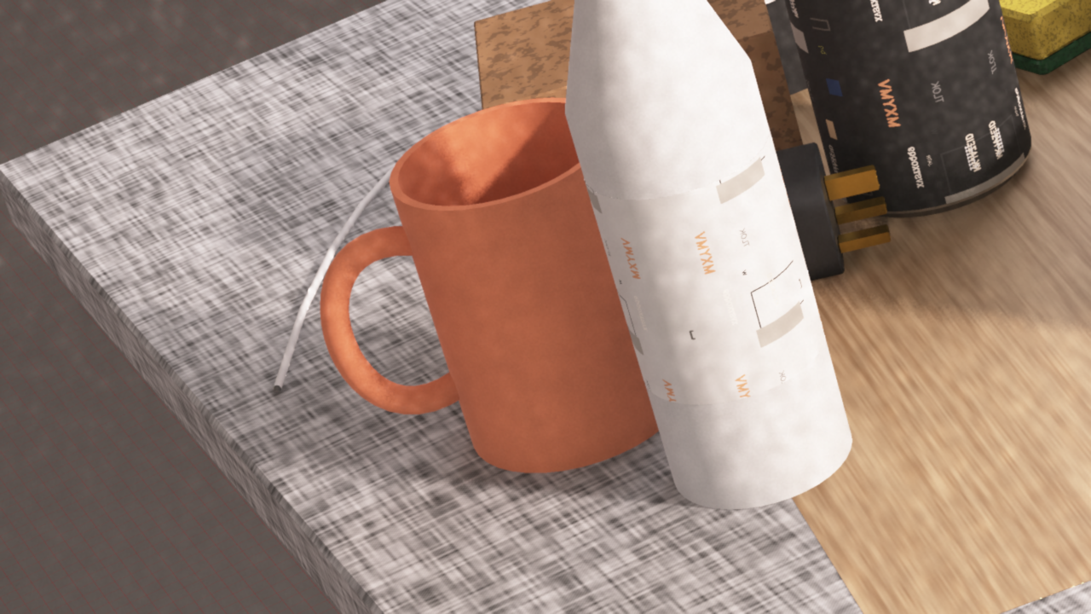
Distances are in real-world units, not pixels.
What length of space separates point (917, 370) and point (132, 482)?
2.089 m

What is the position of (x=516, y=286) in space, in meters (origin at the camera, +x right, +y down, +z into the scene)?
(-0.009, -0.007, 1.245)

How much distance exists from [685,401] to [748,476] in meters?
0.033

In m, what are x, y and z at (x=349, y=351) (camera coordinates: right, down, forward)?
(-0.066, 0.015, 1.279)

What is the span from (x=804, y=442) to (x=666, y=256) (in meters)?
0.082

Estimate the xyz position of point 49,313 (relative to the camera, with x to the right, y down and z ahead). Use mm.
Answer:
(-474, 6, 3644)

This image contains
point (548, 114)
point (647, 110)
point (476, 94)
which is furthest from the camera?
point (476, 94)

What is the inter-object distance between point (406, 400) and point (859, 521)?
176 millimetres

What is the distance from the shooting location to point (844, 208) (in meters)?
1.362

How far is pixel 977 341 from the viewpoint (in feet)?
4.196

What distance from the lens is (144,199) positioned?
5.135ft

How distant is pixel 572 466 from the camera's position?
4.189 ft

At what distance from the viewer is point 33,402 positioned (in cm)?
348.8

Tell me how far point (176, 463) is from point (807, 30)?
2.019 metres

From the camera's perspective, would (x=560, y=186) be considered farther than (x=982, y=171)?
No

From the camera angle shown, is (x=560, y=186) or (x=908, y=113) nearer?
(x=560, y=186)

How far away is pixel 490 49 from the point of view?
1.424m

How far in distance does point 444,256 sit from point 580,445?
81 mm

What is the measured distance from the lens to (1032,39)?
1434 mm

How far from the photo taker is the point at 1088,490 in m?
1.180

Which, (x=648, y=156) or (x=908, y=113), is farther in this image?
(x=908, y=113)

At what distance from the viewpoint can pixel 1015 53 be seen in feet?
4.759

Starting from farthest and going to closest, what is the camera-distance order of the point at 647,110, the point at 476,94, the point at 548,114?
the point at 476,94 → the point at 548,114 → the point at 647,110
